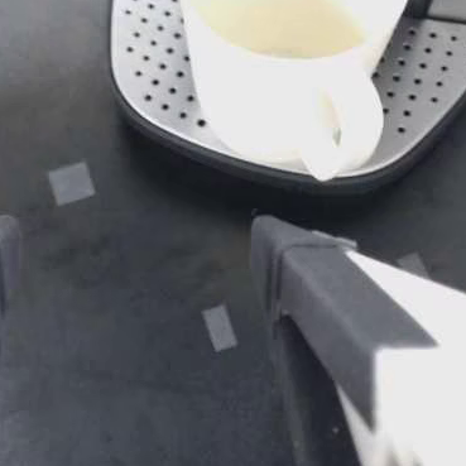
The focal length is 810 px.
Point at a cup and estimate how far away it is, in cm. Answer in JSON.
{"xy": [294, 8], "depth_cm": 34.4}
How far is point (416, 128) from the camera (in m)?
0.347
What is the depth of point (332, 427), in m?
0.098
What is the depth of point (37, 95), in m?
0.410
